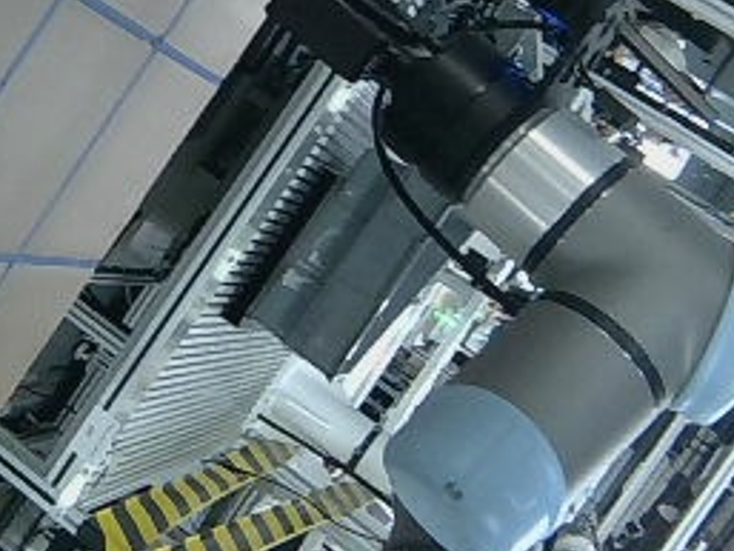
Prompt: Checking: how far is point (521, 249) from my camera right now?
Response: 0.639 m

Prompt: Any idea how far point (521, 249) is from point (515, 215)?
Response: 0.018 m

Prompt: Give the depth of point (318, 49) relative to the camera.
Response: 0.627 m

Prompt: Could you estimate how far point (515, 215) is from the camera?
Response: 0.631 m

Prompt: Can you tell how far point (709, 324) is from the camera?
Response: 0.606 m

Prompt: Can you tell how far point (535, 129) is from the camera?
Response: 0.630 m

